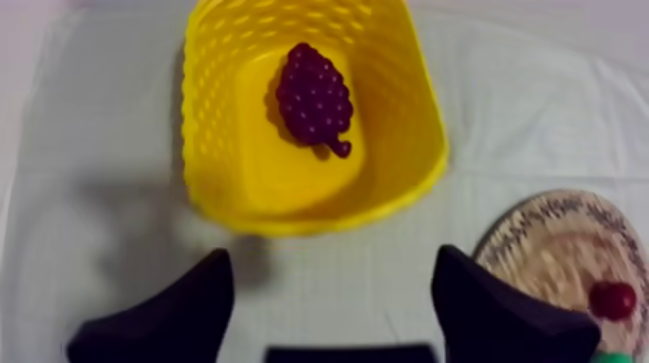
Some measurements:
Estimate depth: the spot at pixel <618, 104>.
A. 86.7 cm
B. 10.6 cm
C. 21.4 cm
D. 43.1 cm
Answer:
D.
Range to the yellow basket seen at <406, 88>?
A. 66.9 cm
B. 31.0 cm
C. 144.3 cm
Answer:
B.
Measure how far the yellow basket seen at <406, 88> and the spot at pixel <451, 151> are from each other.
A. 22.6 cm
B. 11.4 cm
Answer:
B.
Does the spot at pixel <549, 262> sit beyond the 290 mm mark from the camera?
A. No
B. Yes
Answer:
B.
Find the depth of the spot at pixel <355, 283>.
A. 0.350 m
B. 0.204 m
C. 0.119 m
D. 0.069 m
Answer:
A.
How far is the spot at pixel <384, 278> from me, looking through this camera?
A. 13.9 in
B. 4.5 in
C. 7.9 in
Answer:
A.
